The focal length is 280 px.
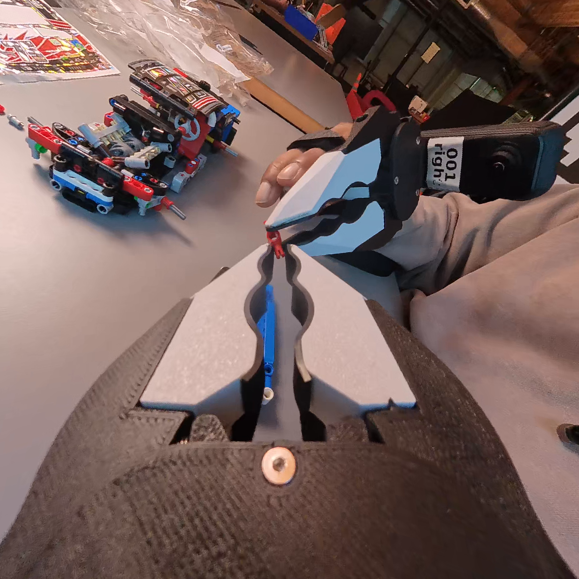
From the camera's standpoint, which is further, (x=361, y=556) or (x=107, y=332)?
(x=107, y=332)

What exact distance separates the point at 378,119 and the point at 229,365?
0.181 metres

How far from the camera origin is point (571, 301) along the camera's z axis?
24.0 cm

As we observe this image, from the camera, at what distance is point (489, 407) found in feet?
0.755

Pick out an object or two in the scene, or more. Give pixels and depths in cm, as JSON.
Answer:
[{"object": "grey table", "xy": [18, 301], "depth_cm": 14.4}]

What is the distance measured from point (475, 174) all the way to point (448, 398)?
0.191 metres

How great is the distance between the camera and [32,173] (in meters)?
0.191

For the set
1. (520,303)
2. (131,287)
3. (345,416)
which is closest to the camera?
(345,416)

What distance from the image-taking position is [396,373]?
0.241 feet

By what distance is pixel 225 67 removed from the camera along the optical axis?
462mm

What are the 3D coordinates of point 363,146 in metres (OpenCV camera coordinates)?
(0.046, -0.090, 0.172)

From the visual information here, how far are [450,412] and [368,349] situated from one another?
2.3 centimetres

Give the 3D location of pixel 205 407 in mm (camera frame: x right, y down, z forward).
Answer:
(-19, 26, 65)

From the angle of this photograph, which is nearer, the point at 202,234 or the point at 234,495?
the point at 234,495

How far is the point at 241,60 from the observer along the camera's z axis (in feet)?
1.669

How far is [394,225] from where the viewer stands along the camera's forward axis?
0.746 feet

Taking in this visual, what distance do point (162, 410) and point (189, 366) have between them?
0.039 feet

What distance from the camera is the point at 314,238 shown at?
161mm
